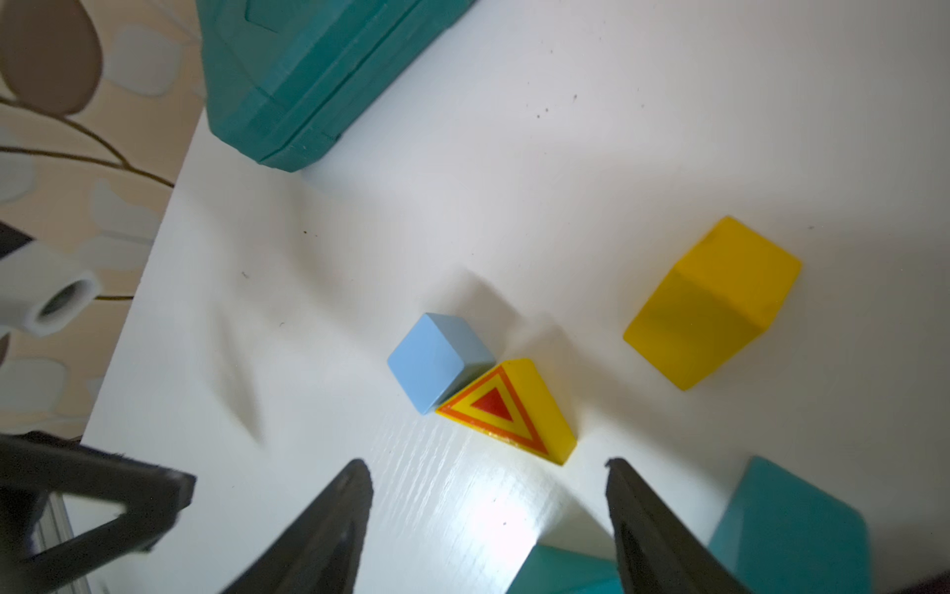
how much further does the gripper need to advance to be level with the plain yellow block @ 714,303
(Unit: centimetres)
2.6 cm

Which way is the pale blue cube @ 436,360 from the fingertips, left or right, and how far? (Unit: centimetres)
left 2.0 cm

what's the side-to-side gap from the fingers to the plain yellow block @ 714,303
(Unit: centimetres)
right 6.9 cm

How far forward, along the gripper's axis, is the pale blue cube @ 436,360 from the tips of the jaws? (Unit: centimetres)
4.9 cm

